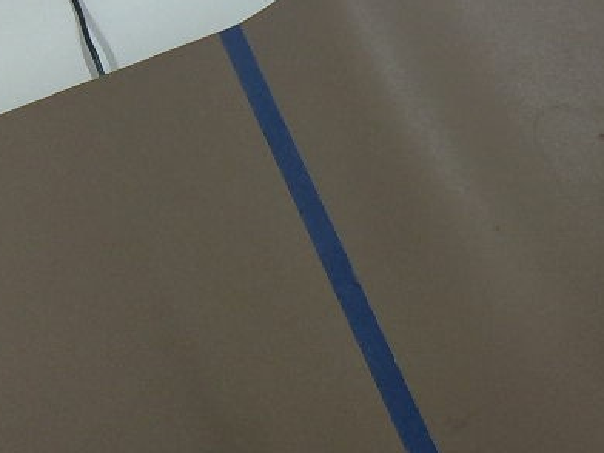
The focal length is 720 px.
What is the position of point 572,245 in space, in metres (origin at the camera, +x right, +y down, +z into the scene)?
(0.105, 0.007, 0.272)

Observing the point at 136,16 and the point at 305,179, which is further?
the point at 136,16

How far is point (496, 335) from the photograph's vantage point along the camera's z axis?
0.263 meters

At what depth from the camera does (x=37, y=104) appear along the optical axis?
1.052 ft

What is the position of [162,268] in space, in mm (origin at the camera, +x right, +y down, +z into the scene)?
(-55, 17, 288)

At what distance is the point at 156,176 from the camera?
0.991 feet

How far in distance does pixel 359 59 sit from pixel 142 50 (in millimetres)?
189

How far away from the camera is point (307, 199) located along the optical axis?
29.0 centimetres

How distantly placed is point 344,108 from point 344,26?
0.040 metres

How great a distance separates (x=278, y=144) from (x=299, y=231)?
0.040m

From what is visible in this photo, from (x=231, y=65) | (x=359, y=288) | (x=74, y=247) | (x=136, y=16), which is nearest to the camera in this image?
(x=359, y=288)

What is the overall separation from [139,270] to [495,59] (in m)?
0.173

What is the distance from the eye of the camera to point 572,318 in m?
0.262

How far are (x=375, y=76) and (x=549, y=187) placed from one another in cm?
8.7

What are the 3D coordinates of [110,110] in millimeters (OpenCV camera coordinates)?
(-83, -50, 316)

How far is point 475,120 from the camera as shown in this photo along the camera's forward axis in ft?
0.969

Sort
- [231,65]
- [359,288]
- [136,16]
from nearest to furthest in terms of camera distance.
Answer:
[359,288], [231,65], [136,16]

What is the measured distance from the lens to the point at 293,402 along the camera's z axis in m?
0.264

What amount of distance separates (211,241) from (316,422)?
0.083 metres

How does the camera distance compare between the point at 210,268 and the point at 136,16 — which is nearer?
the point at 210,268

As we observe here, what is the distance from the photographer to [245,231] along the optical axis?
28.9 cm

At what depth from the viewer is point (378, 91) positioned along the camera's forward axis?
304 millimetres
